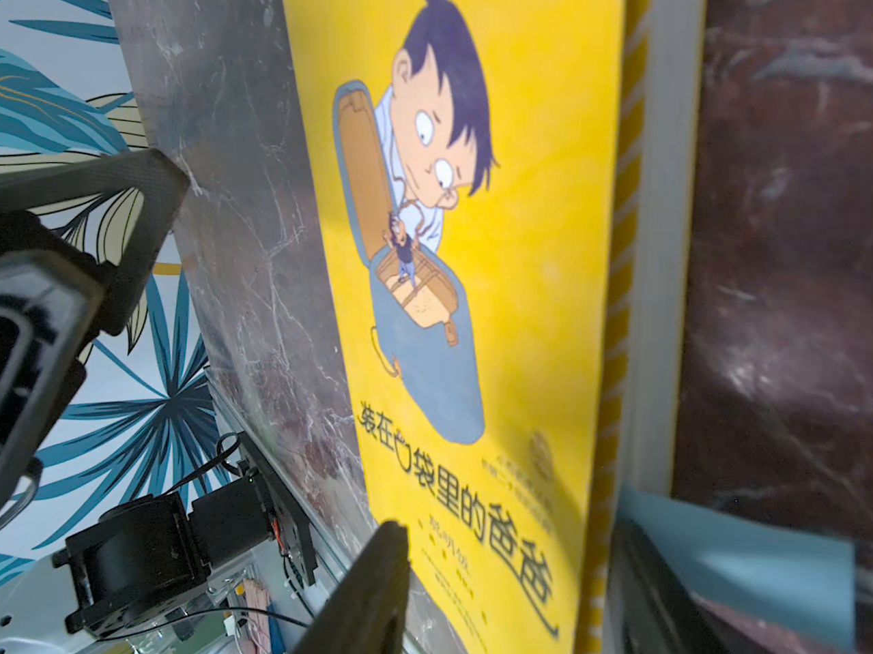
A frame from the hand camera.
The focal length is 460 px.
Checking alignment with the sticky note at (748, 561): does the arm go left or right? right
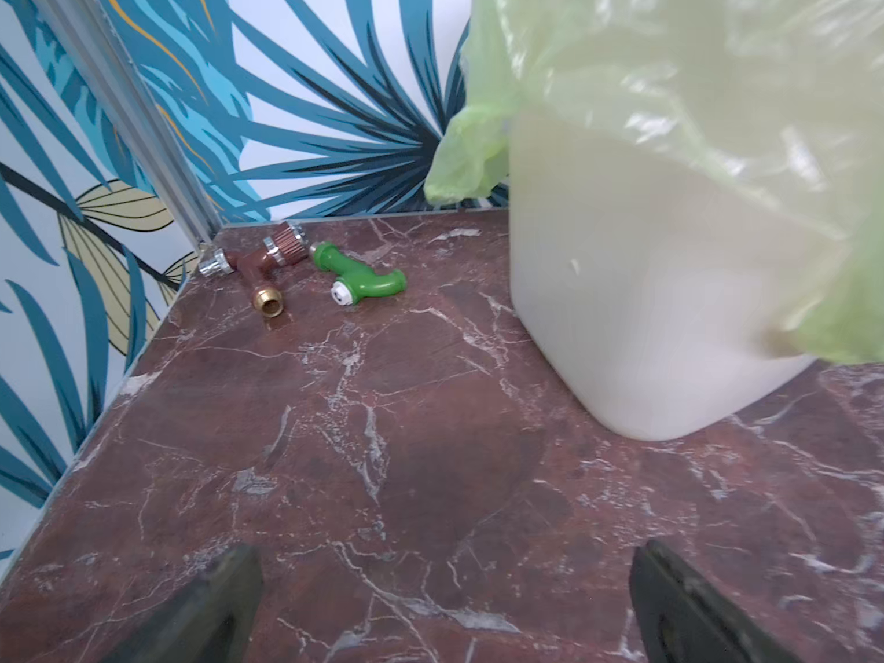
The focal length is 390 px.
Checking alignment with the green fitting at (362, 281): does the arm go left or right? left
